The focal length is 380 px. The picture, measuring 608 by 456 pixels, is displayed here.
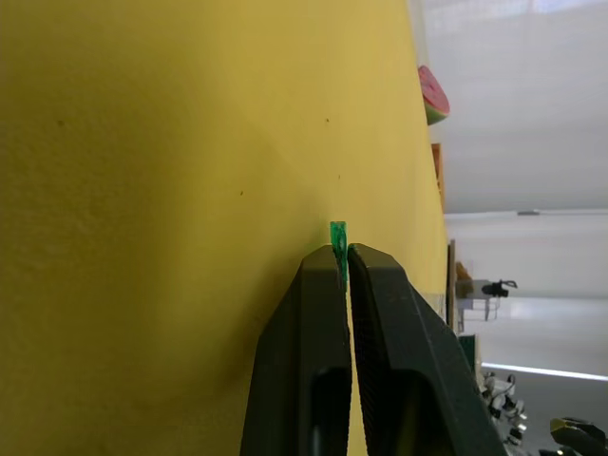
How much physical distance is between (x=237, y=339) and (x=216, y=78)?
53 millimetres

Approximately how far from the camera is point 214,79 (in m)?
0.073

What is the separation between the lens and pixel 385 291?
2.73 inches

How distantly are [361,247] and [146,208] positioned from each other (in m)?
0.051

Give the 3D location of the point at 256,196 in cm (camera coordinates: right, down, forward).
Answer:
(-1.1, -0.7, 8.5)

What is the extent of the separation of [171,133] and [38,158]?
21 mm

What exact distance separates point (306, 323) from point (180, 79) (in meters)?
0.049

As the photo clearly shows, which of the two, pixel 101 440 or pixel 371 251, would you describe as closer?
pixel 101 440

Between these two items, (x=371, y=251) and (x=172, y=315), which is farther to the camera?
(x=371, y=251)

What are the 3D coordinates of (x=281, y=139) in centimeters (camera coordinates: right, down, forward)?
(-0.6, -2.2, 9.5)

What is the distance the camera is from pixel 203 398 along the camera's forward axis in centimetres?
6.9

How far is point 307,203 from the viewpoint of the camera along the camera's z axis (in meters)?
0.107

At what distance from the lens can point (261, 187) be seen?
8.7cm

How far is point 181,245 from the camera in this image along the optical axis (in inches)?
2.60

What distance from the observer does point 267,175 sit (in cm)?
8.9

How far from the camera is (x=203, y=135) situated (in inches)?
2.79

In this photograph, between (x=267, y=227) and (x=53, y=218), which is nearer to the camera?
(x=53, y=218)

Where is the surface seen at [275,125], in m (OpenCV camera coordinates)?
(-0.007, -0.025, 0.093)

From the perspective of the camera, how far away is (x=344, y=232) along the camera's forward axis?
0.313 feet

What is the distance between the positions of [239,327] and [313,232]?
0.041m

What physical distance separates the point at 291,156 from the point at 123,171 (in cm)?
4.9
